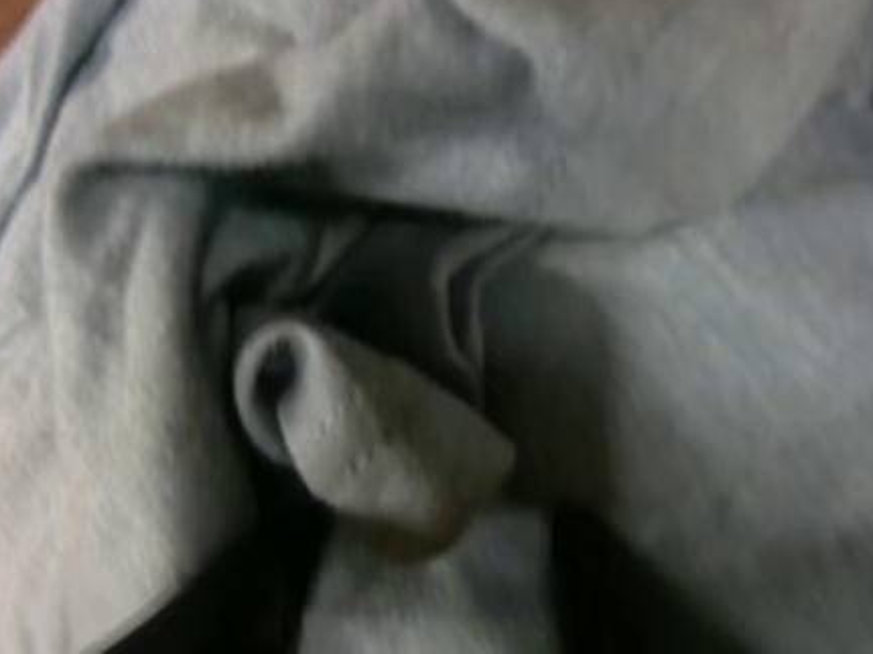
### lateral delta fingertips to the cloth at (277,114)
left 2.3 centimeters

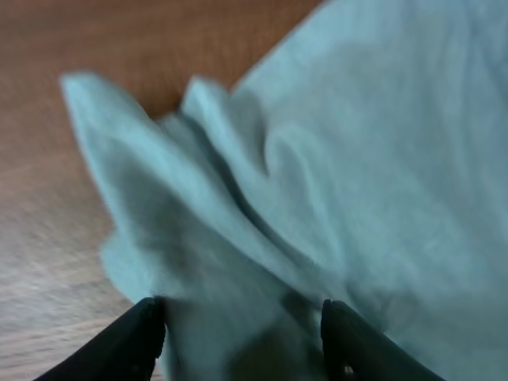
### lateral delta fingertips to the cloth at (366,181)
right 4.0 centimeters

